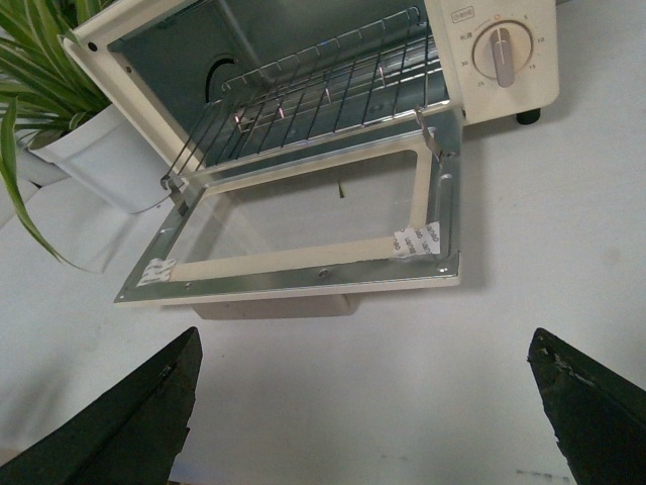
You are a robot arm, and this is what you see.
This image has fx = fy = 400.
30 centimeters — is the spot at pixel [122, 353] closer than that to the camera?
no
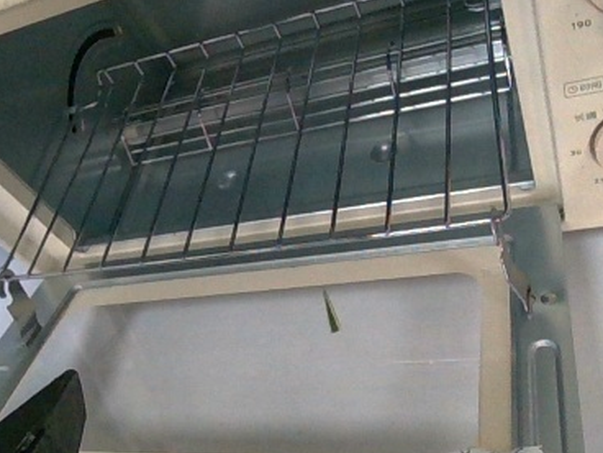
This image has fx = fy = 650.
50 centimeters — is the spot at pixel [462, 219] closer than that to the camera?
yes
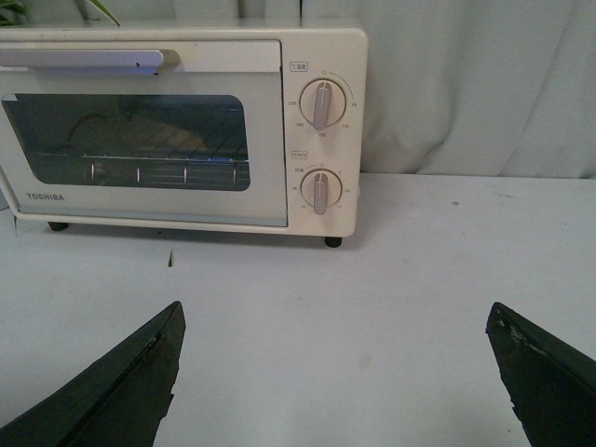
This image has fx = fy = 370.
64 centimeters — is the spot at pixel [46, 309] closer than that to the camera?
yes
